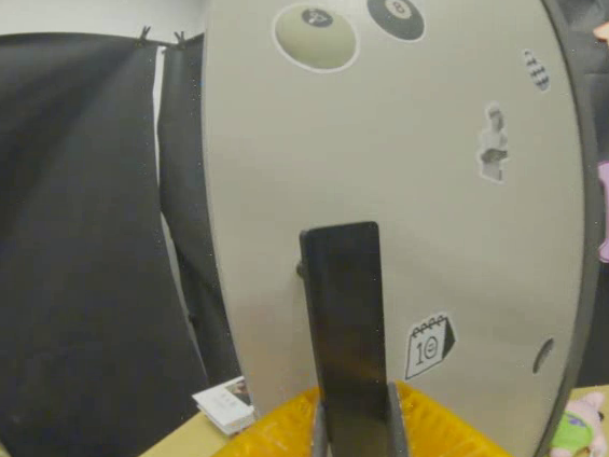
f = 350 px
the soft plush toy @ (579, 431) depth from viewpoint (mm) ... 342
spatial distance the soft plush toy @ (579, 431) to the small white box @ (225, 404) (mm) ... 724
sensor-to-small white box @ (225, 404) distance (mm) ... 667
